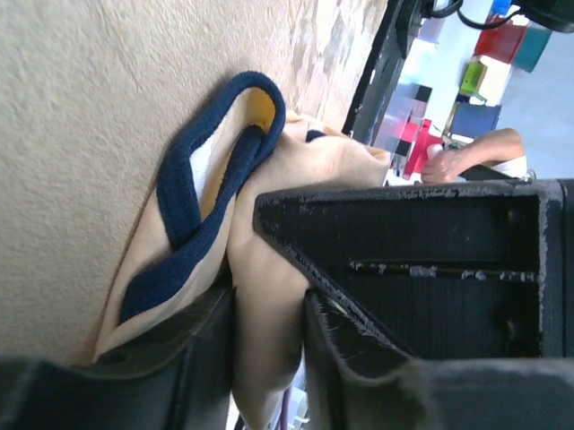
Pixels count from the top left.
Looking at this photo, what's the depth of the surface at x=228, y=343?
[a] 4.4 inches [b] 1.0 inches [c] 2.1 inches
[a] 4.4 inches
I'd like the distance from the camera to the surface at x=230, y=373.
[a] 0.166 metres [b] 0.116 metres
[b] 0.116 metres
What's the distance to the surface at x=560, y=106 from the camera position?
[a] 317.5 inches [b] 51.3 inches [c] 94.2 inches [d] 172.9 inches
[c] 94.2 inches
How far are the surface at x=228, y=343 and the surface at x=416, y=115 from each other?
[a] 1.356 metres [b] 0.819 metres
[b] 0.819 metres
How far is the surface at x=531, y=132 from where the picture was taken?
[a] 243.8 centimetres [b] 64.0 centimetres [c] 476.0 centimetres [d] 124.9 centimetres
[a] 243.8 centimetres
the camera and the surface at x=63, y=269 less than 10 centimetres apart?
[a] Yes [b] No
[a] Yes
